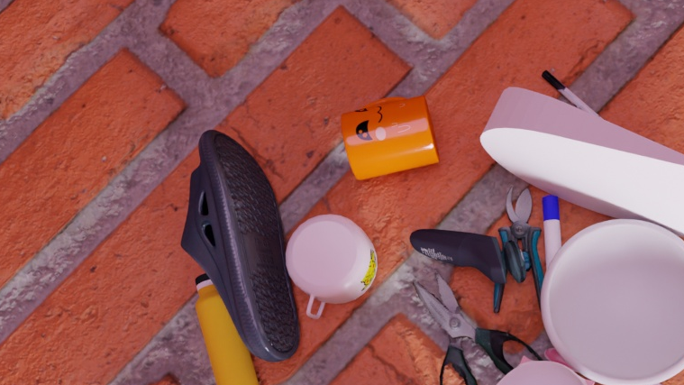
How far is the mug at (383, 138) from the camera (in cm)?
95.2
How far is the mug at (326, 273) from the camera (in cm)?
91.8
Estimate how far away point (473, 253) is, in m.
0.889
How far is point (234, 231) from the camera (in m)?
0.883
